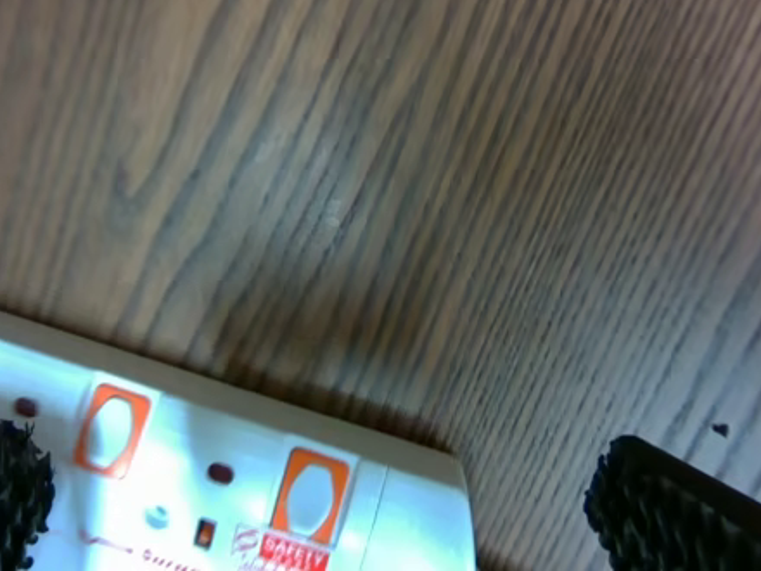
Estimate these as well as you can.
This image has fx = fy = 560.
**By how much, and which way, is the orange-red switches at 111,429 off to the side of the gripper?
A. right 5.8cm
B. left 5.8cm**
B.

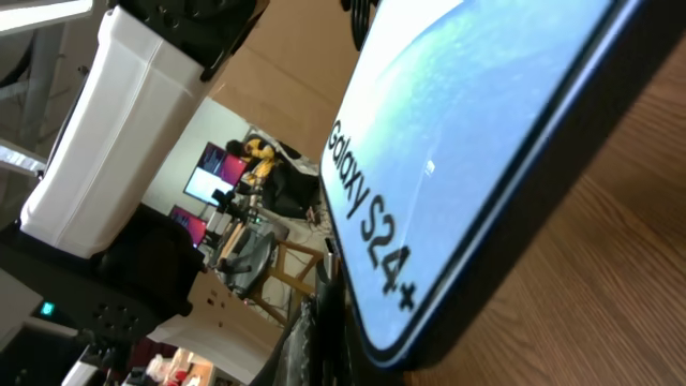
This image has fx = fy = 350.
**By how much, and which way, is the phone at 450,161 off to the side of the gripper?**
right 1.5cm

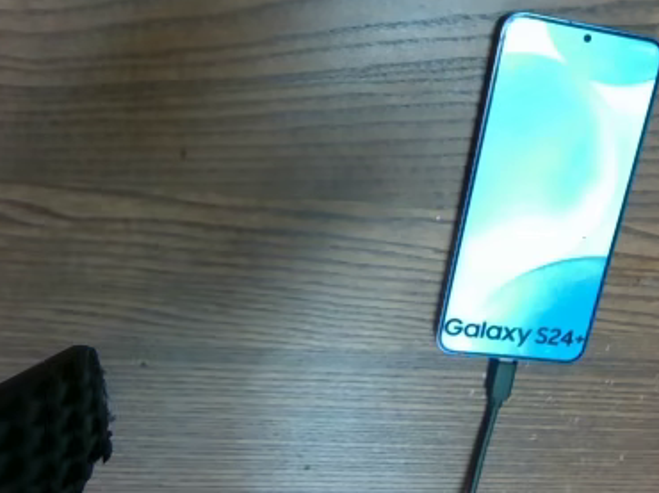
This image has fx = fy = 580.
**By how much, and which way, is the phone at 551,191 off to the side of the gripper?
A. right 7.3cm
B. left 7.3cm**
A.

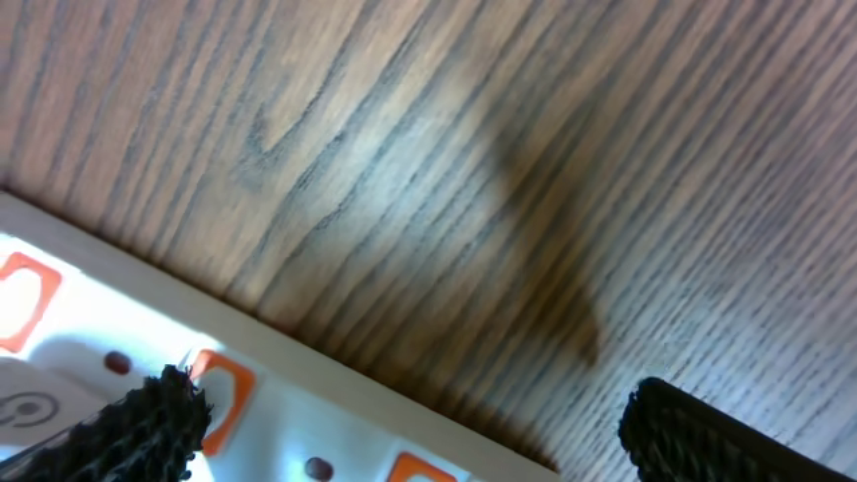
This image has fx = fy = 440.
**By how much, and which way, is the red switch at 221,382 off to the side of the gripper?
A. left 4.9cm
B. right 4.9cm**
A.

